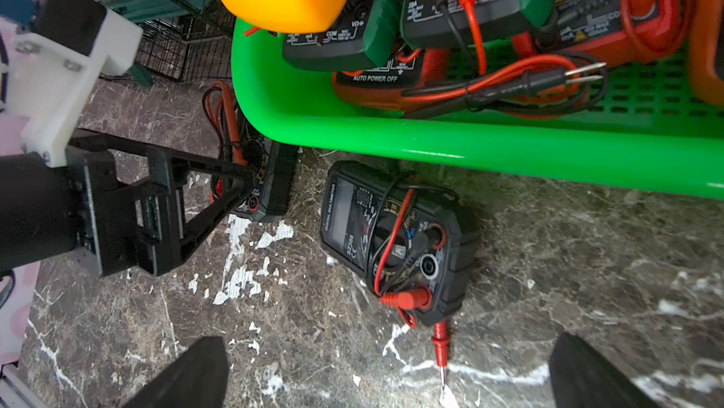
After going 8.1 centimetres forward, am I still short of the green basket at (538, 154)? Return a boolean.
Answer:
false
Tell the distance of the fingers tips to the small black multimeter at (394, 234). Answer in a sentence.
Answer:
From the end effector fingertips to the small black multimeter at (394, 234) it is 10 centimetres.
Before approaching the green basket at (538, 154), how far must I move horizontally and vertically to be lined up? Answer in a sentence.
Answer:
You point straight at the green basket at (538, 154) after moving 6 centimetres right and 3 centimetres up.
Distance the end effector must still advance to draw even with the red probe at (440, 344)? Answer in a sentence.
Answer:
The remaining forward travel before the fingers are even with the red probe at (440, 344) is 9 centimetres.
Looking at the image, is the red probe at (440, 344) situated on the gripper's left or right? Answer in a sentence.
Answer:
In the photo, the red probe at (440, 344) is found to the right of the gripper.
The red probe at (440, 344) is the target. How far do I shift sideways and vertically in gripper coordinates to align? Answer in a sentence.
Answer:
The in-plane displacement from the gripper axis to the red probe at (440, 344) amounts to 3 centimetres right and 11 centimetres down.
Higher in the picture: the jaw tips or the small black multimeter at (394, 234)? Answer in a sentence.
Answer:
In the picture, the small black multimeter at (394, 234) appears higher than the jaw tips.
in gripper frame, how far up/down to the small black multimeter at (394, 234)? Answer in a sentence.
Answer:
For the arm to point straight at the small black multimeter at (394, 234), its up/down shift in the end effector's frame is 4 centimetres down.
